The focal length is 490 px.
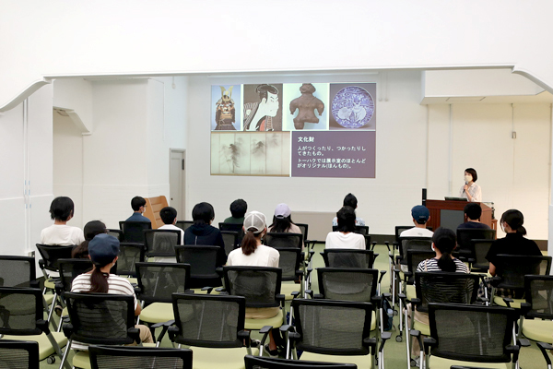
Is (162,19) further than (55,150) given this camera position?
No

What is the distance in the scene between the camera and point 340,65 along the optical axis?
16.9ft

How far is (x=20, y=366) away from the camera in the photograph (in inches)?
83.0

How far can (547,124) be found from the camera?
9.25m

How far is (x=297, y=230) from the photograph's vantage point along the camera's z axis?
540 cm

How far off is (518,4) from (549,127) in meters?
5.30

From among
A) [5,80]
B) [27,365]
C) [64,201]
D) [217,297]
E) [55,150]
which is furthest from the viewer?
[55,150]

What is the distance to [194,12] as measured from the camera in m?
5.45

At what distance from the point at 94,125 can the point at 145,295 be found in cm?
651

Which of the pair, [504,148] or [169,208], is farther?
[504,148]

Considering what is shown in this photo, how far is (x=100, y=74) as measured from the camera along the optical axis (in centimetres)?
561

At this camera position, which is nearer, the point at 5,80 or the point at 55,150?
the point at 5,80

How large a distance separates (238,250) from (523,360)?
7.91 ft

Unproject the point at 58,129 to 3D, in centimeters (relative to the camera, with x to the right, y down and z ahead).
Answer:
(-410, -103, 923)

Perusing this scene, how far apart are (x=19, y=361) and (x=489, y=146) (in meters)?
9.19

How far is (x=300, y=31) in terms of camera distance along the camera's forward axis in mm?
5230

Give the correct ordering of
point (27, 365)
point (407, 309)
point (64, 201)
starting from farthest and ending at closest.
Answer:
1. point (64, 201)
2. point (407, 309)
3. point (27, 365)

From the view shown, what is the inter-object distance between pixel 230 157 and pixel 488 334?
8264 mm

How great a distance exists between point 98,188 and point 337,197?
470cm

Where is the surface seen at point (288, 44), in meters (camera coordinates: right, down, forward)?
(0.12, -1.50, 5.25)

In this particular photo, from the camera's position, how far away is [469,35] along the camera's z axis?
4.89 m

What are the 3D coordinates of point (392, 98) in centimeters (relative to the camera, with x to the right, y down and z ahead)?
(232, -173, 985)

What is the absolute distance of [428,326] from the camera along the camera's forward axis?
10.9 ft
